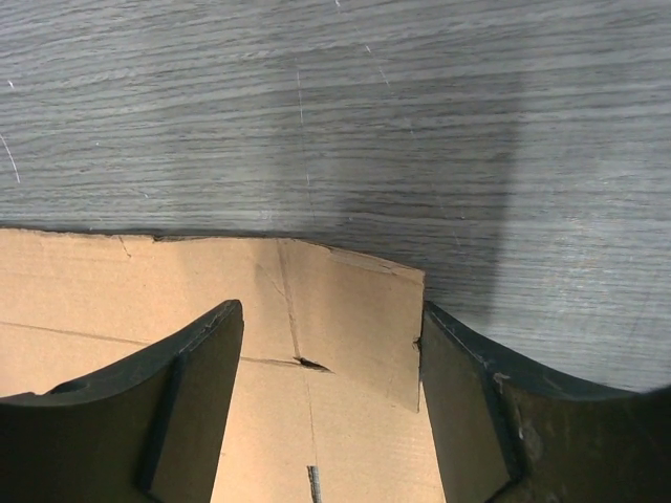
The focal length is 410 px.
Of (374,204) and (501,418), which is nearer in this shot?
(501,418)

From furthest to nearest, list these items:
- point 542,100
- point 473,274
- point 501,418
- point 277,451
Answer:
point 277,451 > point 473,274 > point 542,100 > point 501,418

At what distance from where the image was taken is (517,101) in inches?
4.67

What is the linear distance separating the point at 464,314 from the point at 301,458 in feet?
0.378

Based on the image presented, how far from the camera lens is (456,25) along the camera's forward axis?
0.116m

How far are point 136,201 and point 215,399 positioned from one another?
100mm

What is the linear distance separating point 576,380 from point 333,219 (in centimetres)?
9.4

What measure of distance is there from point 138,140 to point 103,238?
0.175 ft

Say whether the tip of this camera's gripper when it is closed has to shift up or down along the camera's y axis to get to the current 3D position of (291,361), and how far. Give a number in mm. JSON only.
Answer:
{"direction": "down", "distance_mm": 28}

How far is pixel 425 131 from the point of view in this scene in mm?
130

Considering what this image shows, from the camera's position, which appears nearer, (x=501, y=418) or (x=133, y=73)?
(x=501, y=418)

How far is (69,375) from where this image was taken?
9.38 inches

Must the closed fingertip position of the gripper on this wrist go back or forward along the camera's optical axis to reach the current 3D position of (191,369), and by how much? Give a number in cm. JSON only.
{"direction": "back", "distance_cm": 5.3}

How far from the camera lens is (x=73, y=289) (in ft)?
0.679

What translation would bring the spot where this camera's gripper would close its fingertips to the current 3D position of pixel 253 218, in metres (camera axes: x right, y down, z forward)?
(-0.028, -0.033, 0.011)

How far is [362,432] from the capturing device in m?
0.185

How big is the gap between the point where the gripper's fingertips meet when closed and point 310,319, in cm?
2.3

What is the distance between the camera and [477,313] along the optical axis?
0.483ft

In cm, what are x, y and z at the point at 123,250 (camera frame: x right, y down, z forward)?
(-9.5, -0.2, 18.7)

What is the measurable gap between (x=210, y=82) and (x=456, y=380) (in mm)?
125

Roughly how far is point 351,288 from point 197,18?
0.109 meters

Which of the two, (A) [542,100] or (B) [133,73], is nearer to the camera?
(A) [542,100]

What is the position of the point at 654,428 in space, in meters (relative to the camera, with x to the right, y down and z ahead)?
(0.034, 0.018, 0.043)

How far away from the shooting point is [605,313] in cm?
13.4

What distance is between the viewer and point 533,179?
0.125m

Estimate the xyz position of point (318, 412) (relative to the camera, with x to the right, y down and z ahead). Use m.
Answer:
(-0.005, 0.072, 0.189)

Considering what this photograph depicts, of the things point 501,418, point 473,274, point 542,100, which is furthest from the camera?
point 473,274
